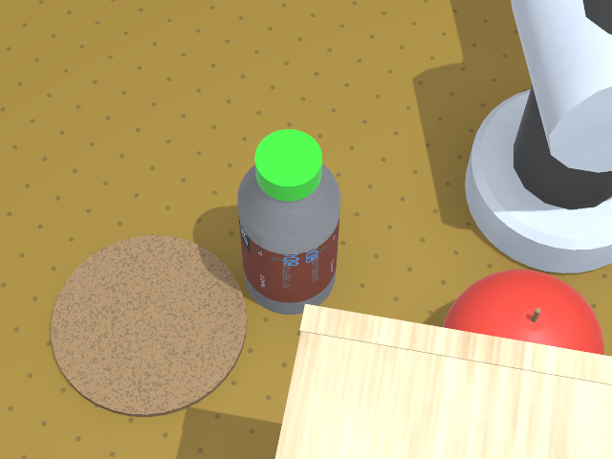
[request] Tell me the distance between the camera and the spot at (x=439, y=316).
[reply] 24.0 inches
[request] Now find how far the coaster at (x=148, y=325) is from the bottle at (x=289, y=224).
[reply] 4.5 inches
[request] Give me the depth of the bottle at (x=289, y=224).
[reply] 21.0 inches
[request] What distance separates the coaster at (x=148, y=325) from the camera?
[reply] 23.7 inches
